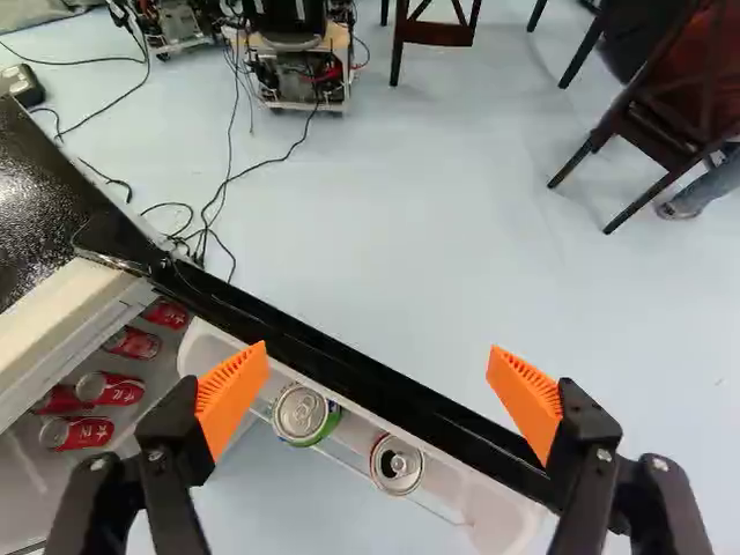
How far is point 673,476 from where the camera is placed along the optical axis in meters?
0.092

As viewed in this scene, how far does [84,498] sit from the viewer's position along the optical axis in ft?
0.276

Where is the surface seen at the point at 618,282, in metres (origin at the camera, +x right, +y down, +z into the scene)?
(1.054, -0.025, 1.215)

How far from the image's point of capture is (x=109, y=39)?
174.7cm

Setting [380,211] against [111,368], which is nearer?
[111,368]

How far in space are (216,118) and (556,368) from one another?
2.034m

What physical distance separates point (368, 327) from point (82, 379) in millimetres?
770

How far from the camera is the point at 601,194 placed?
1418mm

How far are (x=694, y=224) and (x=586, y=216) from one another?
23.64 inches

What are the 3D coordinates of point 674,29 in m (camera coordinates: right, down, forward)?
(0.934, -0.821, 0.811)

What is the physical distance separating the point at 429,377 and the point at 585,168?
1.429 m

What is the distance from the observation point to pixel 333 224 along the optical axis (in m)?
1.255

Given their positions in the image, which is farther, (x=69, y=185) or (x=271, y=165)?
(x=271, y=165)

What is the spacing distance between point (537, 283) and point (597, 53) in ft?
6.960

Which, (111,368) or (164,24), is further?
(164,24)

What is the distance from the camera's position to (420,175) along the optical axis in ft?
4.588

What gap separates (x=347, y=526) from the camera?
2.709 feet

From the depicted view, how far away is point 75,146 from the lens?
4.535 feet

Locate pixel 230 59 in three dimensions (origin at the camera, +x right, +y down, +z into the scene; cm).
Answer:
(-93.5, -143.2, 170.5)

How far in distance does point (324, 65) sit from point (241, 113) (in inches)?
21.52

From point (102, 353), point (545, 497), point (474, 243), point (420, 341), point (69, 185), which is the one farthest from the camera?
point (474, 243)

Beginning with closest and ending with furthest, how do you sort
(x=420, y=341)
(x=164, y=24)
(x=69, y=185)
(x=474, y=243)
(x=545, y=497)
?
(x=545, y=497) → (x=69, y=185) → (x=420, y=341) → (x=474, y=243) → (x=164, y=24)

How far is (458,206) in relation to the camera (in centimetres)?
133.4
